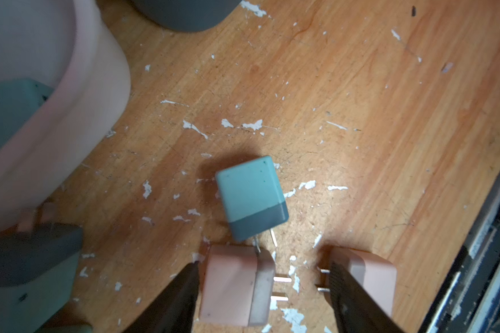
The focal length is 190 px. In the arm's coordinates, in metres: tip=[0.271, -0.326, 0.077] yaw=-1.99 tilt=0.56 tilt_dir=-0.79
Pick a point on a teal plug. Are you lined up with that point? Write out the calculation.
Teal plug: pixel (250, 188)
Going straight down, the gripper lands at: (246, 236)
Gap right in the picture ~ -0.001 m
Gap up in the picture ~ 0.037 m
Picture right, in the arm's axes = (cos(yaw), sin(yaw)) = (cos(-1.99), sin(-1.99)) = (-0.407, -0.913)
Picture up, in the arm's axes = (-sin(yaw), cos(yaw)) = (0.913, -0.407)
Move = gap right * picture right + gap up * picture up = -0.001 * (-0.407, -0.913) + 0.037 * (0.913, -0.407) = (0.034, -0.014) m
Target = tip + move = (0.271, -0.326) + (0.034, -0.014) = (0.305, -0.340) m
Distance to move = sqrt(0.034**2 + (-0.014)**2) = 0.037 m
Lined up (within 0.02 m)? 0.037 >= 0.02, so no
